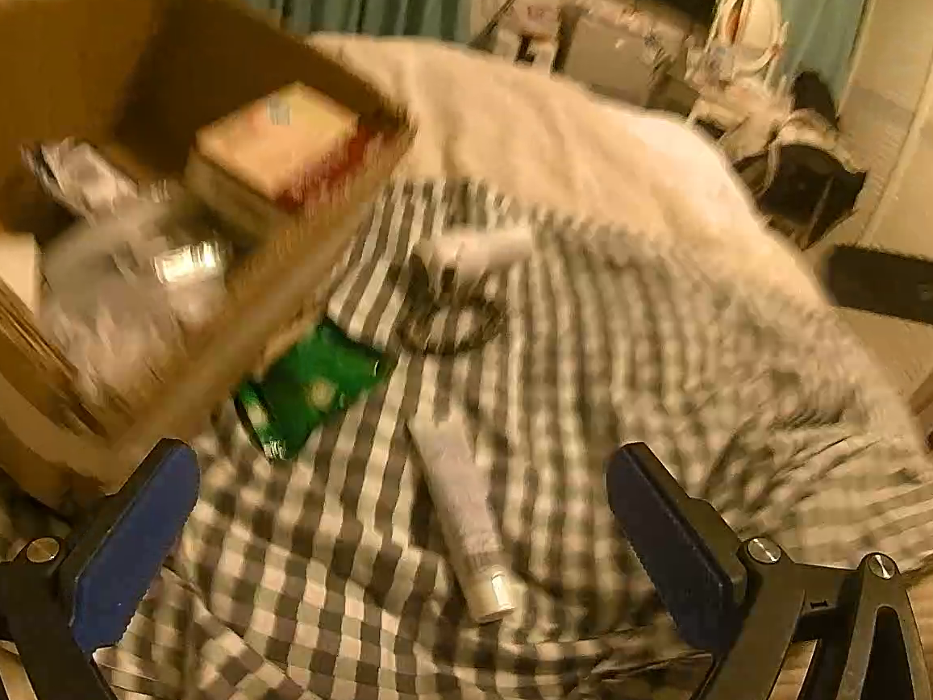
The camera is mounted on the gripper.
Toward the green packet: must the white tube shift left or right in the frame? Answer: left
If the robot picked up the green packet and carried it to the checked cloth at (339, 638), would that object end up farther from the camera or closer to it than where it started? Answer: closer
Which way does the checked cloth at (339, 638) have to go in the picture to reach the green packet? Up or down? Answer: up
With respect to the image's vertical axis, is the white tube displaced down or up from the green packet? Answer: down
